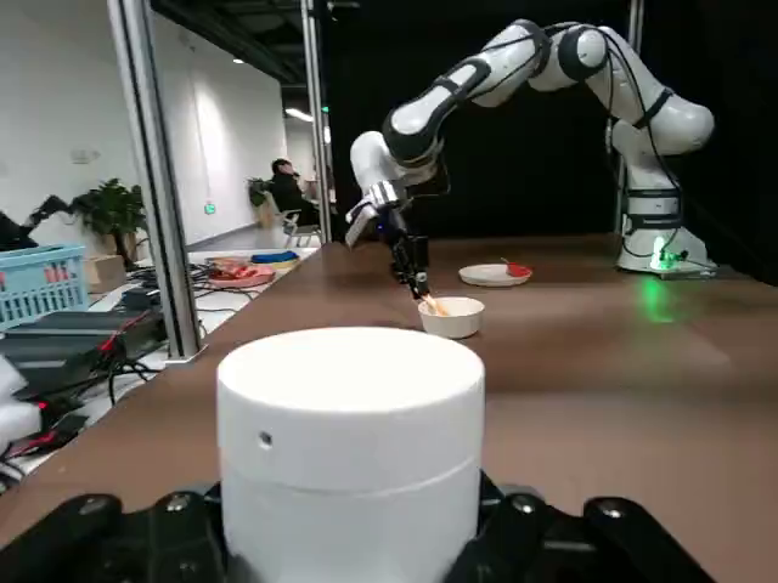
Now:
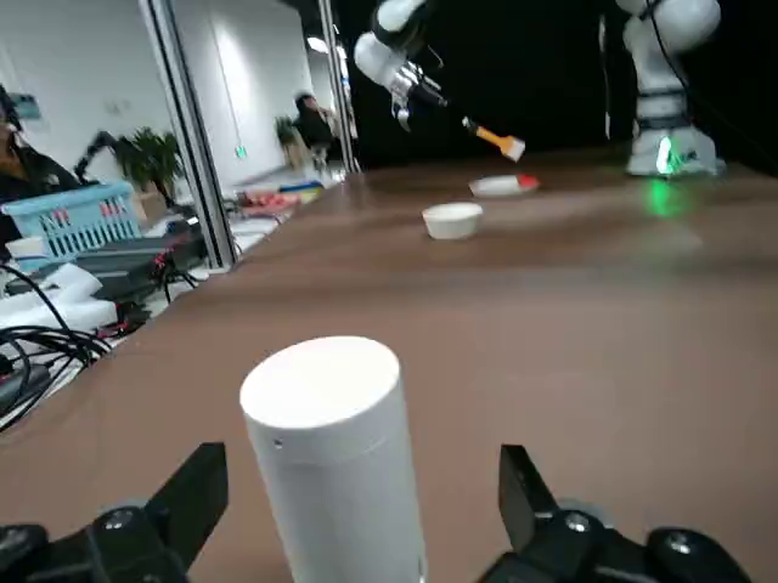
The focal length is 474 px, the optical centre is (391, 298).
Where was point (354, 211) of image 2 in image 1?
[332, 290]
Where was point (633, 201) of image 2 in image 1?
[633, 301]
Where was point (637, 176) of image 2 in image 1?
[629, 271]
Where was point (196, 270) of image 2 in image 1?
[151, 357]
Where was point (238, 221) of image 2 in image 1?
[205, 295]
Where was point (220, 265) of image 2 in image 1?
[181, 354]
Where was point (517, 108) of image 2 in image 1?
[499, 192]
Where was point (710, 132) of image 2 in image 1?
[700, 234]
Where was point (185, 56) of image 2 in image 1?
[165, 125]
